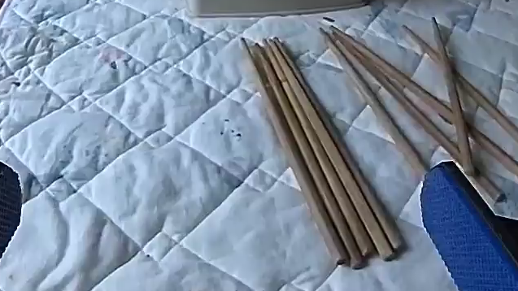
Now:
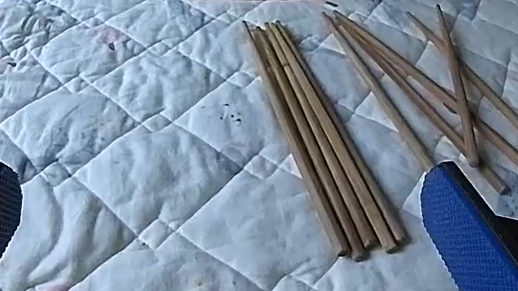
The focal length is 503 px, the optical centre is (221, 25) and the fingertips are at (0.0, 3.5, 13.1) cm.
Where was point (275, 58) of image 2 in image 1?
[273, 73]
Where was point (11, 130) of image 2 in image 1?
[17, 148]
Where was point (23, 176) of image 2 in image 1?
[29, 191]
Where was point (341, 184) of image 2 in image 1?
[339, 195]
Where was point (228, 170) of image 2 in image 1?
[228, 184]
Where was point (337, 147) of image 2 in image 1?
[335, 160]
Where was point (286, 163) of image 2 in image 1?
[285, 177]
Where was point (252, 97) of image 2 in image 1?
[251, 113]
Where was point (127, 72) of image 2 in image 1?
[129, 90]
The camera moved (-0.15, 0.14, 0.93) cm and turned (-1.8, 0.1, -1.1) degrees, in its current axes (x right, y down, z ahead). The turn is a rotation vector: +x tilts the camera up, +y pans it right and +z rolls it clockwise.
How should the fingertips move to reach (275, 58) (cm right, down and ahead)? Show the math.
Same point in image 1: (273, 73)
Lens distortion: small
With the camera's turn undone = (273, 73) rotated by (1.8, -0.1, 1.1) degrees = (271, 58)
Disparity in x = 271 − 275 = -4 px, too small to triangulate
Estimated depth ≈ 39.1 cm
Right of the camera = (x − centre x) × depth / focal length = (275 − 221) × 39.1 / 503 = 4.2 cm
Down from the camera = (y − centre y) × depth / focal length = (58 − 25) × 39.1 / 503 = 2.6 cm
From the fingertips = (right, down, depth) − fingertips = (4.2, 2.6, 39.1) − (0.0, 3.5, 13.1) = (4.2, -0.9, 26.0) cm
Between the fingers? no
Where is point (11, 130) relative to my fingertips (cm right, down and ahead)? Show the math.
Same point in image 1: (17, 148)
Lens distortion: too large to triangulate
Estimated depth ≈ 31.3 cm
Right of the camera ≈ -14.1 cm
Down from the camera ≈ 7.1 cm
From the fingertips = (right, down, depth) − fingertips = (-14.1, 7.1, 31.3) − (0.0, 3.5, 13.1) = (-14.1, 3.6, 18.2) cm
Between the fingers? no
